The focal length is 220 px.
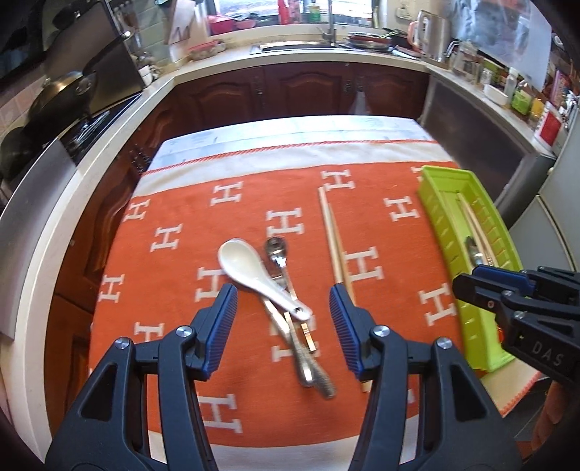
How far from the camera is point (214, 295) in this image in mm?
239

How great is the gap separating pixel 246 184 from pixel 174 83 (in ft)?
2.198

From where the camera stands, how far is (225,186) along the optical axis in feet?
1.139

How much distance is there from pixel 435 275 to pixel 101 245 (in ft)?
1.858

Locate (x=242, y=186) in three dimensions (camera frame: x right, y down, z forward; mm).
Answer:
(-65, -64, 343)

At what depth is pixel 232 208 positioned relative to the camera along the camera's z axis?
0.317m

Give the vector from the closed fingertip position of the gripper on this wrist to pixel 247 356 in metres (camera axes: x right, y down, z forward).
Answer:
(-0.036, 0.095, 0.066)

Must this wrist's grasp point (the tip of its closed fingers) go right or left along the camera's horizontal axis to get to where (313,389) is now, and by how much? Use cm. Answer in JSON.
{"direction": "right", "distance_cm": 2.8}

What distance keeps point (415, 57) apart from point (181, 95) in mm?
1161

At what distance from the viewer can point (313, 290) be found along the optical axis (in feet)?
0.772

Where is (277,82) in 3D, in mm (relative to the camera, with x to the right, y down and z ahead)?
(-25, -563, 734)

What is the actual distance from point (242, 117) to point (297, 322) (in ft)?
2.795

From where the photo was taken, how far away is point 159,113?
1.909 feet

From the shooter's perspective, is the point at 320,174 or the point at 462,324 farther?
the point at 320,174

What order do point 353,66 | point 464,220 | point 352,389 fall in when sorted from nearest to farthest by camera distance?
point 352,389 → point 464,220 → point 353,66

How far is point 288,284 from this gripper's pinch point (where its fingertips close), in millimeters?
112

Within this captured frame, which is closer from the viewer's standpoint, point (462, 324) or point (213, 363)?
point (213, 363)

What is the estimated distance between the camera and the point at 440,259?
23.9 cm

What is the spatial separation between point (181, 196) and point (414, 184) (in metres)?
0.390

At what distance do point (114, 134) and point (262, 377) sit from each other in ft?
1.743

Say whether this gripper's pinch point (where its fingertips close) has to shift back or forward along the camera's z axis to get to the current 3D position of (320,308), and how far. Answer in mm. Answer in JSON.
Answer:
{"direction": "forward", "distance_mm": 92}

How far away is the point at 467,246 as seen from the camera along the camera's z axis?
23.3 cm

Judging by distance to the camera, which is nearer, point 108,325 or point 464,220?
point 108,325

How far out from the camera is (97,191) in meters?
0.323

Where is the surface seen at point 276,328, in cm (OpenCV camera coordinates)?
(-0.8, 10.3, 21.3)

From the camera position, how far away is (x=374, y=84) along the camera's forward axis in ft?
2.478

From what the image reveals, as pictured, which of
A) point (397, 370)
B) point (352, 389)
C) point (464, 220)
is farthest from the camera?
point (464, 220)
